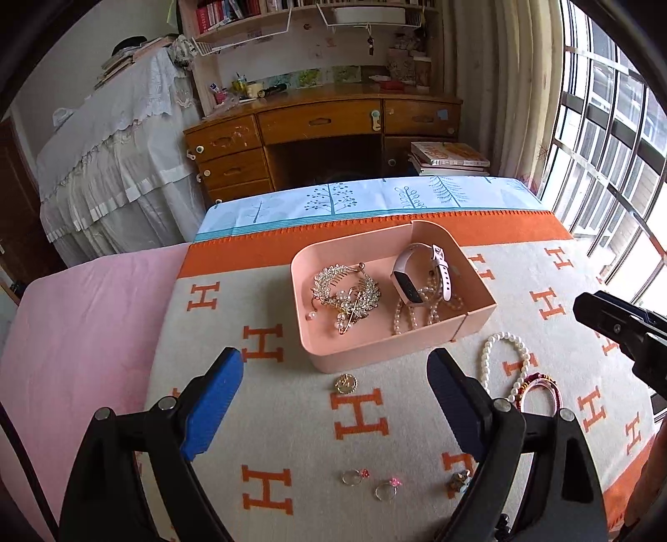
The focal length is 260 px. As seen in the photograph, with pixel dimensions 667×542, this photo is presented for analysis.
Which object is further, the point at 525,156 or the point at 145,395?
the point at 525,156

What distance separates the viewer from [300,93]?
937 mm

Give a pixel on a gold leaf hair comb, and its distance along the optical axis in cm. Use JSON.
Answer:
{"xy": [345, 292], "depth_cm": 27.9}

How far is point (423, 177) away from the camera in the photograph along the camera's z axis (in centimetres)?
43.4

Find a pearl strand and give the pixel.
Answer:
(412,316)

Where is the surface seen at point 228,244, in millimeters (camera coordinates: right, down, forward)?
(-156, -58, 361)

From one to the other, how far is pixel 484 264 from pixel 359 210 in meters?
0.20

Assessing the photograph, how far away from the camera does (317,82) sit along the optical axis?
1.10m

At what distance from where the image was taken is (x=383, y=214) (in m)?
0.37

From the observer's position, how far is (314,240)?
13.42 inches

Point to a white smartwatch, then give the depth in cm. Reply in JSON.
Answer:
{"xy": [417, 279], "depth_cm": 28.1}

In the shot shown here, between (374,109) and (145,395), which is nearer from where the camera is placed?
(145,395)

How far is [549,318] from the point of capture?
22.2 cm

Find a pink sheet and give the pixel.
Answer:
(84,316)

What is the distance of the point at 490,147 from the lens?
718 mm

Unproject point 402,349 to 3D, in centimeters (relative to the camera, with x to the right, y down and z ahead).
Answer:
(6.2, 5.8, 21.3)

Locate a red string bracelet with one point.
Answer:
(540,390)

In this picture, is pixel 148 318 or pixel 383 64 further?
pixel 383 64

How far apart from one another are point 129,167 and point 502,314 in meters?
1.38

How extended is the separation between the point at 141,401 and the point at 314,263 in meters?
0.41

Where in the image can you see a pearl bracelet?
(505, 358)

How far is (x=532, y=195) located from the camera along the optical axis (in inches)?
15.08

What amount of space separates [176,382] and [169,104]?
1.21 meters
